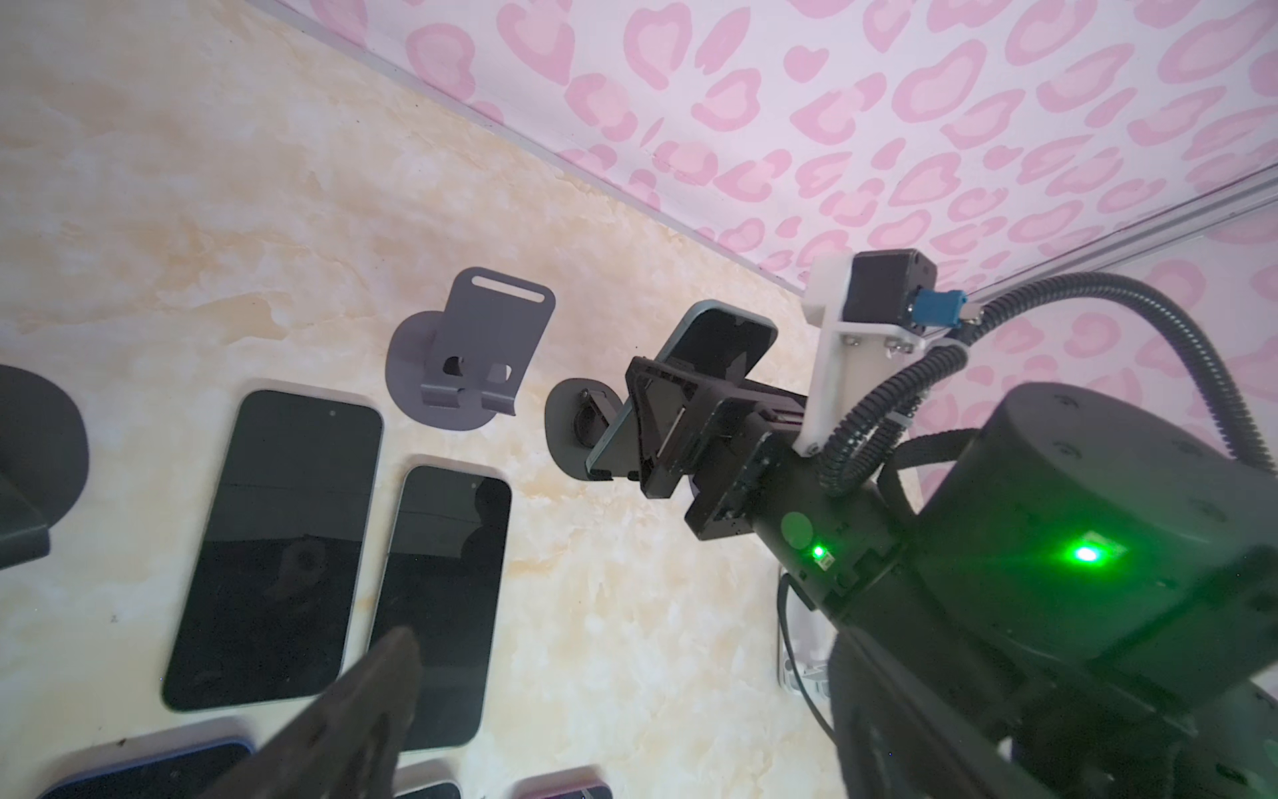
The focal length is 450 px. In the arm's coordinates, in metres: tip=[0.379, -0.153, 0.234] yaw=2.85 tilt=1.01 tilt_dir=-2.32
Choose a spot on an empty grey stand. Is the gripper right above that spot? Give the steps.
Empty grey stand: pixel (476, 347)
Spot straight below the gripper: (397, 622)
Offset right in the image ≈ 0.004 m
Offset up in the image ≈ 0.138 m
Image right, in the arm's axes = (cos(yaw), sin(yaw)) = (cos(2.85), sin(2.85)) = (-0.958, 0.287)
Image up, in the arm's axes = (-sin(yaw), cos(yaw)) = (-0.287, -0.958)
Move = offset right × image right + offset up × image up = 0.004 × (-0.958, 0.287) + 0.138 × (-0.287, -0.958) = (-0.043, -0.131) m
Target = tip + move = (0.379, -0.153) + (-0.043, -0.131) = (0.336, -0.284) m
Distance to move = √((-0.043)² + (-0.131)²) = 0.138 m
Lined up (within 0.02 m)? 0.138 ≥ 0.02, so no
